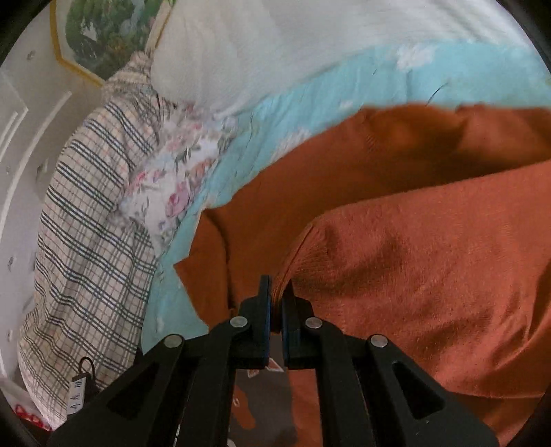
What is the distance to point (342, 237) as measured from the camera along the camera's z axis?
110mm

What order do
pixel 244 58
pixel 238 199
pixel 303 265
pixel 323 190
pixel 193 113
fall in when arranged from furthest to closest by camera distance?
1. pixel 193 113
2. pixel 244 58
3. pixel 238 199
4. pixel 323 190
5. pixel 303 265

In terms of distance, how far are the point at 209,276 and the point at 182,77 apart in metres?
0.495

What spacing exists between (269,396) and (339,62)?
17.11 inches

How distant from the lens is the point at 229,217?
0.803 ft

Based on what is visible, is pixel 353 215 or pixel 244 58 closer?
pixel 353 215

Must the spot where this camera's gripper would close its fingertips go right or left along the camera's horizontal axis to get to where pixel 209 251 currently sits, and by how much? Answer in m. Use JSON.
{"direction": "left", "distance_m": 0.078}

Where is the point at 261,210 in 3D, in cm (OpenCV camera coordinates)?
(-1.3, -1.7, 21.7)

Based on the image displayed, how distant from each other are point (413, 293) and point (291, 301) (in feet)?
0.248

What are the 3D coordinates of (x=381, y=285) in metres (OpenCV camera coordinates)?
(0.061, 0.033, 0.107)

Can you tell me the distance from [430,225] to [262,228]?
0.149 meters

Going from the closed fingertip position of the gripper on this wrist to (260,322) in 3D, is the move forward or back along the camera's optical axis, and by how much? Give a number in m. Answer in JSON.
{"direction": "back", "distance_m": 0.056}

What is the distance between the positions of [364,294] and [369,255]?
0.023 metres

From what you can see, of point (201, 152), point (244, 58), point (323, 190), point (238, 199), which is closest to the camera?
point (323, 190)

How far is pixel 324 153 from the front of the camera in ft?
0.637

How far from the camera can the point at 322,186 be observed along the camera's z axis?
0.186 metres

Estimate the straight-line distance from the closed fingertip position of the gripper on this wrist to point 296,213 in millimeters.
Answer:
81

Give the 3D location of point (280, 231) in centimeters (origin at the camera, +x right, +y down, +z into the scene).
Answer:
(0.6, 0.4, 19.3)

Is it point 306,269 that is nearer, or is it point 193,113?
point 306,269

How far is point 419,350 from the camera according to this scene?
9.0 centimetres

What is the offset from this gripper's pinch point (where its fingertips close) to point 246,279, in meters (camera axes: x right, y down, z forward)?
(-0.028, 0.015, 0.071)

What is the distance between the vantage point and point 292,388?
12.8cm

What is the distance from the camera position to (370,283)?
0.109 metres

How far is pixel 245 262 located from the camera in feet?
0.676

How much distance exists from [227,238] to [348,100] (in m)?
0.233

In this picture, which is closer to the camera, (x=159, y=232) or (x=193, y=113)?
(x=159, y=232)

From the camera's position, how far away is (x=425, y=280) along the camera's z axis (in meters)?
0.097
